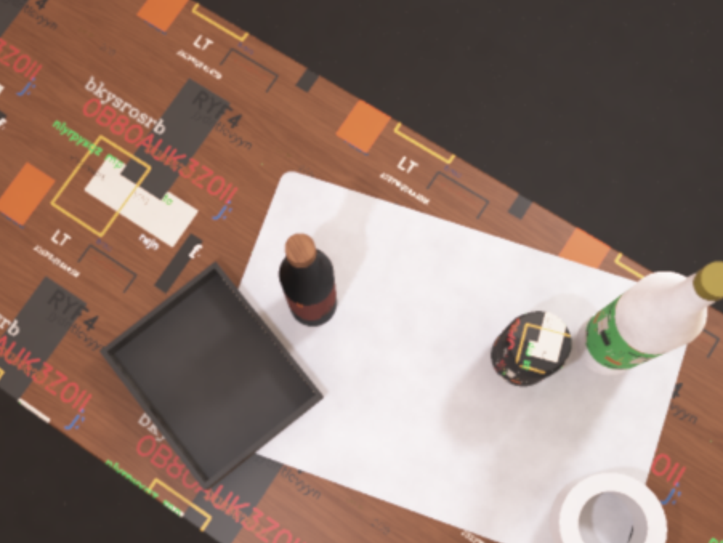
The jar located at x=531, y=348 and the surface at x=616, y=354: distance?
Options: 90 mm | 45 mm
90 mm

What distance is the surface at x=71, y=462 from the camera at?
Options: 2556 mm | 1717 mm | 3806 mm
1717 mm

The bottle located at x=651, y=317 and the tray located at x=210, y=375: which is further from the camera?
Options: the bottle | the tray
the tray

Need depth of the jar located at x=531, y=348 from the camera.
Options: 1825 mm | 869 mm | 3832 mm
869 mm

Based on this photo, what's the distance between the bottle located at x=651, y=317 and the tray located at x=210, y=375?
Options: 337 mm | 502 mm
502 mm

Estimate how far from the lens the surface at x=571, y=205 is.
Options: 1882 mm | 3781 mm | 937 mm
1882 mm

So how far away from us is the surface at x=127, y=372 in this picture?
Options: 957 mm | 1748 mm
957 mm

